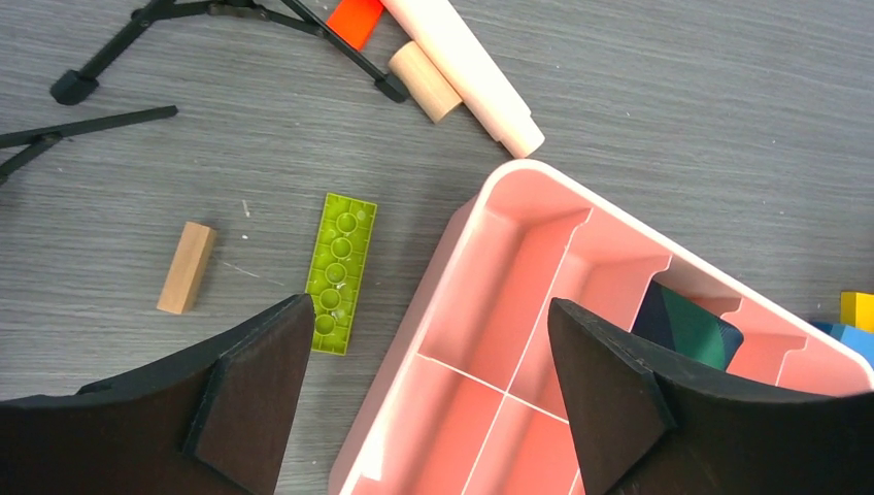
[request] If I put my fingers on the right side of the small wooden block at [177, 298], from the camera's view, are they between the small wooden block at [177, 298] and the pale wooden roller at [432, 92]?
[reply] yes
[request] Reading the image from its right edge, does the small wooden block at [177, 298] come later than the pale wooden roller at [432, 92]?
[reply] yes
